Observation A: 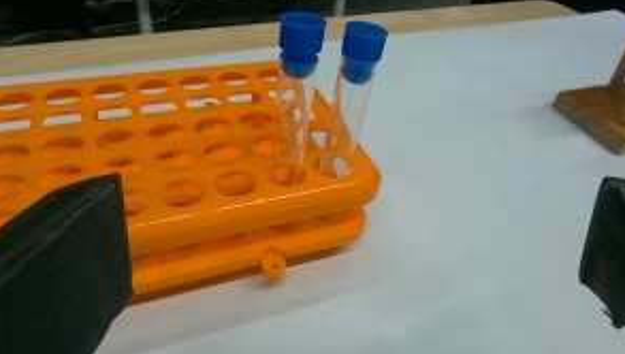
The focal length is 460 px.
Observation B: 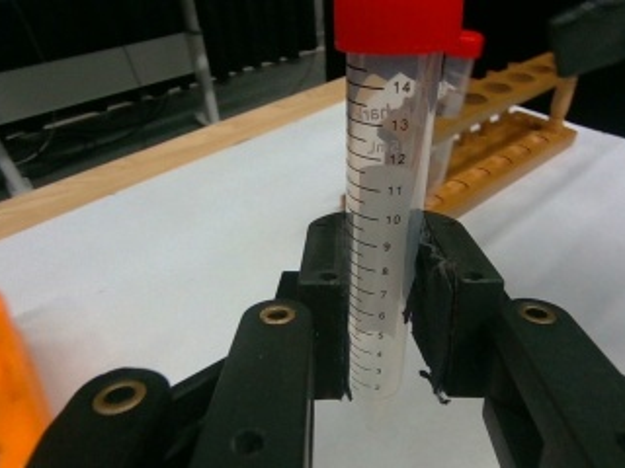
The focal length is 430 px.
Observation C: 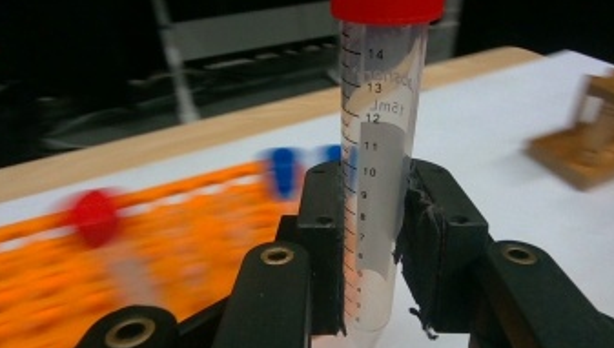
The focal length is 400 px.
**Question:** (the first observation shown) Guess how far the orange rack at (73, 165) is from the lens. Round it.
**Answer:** The distance between the lens and the orange rack at (73, 165) is 0.20m.

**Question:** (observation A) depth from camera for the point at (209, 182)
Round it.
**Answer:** From the look of it, the point at (209, 182) is 0.20m from the camera.

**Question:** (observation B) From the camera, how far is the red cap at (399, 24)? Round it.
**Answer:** The red cap at (399, 24) sits 0.06m from the camera.

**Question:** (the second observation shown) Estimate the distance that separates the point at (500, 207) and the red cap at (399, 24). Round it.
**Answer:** The segment joining the point at (500, 207) and the red cap at (399, 24) has a length of 0.30m.

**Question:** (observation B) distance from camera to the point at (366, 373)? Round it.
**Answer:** The distance between the lens and the point at (366, 373) is 0.10m.

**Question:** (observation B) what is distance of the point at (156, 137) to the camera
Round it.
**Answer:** From the look of it, the point at (156, 137) is 1.83m from the camera.

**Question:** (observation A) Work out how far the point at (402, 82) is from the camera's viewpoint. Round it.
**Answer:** The z-distance from the camera to the point at (402, 82) is 0.38m.

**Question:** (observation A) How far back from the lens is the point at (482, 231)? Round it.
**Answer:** The point at (482, 231) has a depth from the camera of 0.26m.

